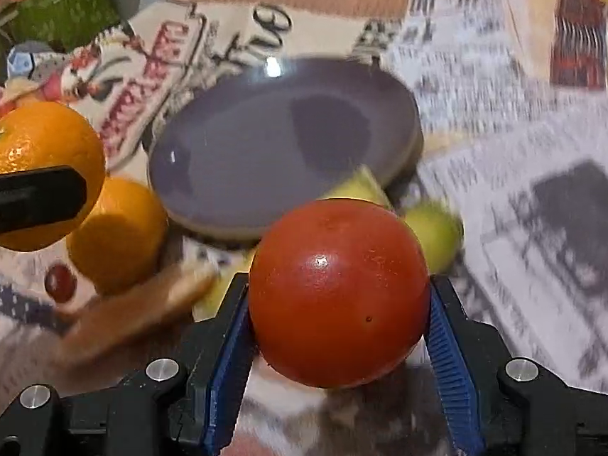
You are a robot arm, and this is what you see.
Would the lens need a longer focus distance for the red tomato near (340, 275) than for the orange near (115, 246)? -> no
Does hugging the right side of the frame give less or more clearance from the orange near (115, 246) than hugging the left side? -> more
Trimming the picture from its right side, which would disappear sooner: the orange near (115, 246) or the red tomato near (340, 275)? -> the red tomato
